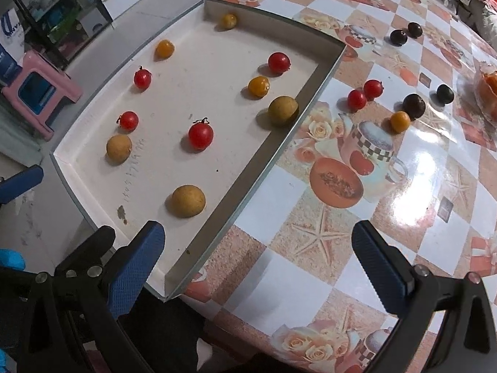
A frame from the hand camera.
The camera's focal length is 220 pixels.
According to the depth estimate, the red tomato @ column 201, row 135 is 18cm from the camera.
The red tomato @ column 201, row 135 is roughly 2cm across.
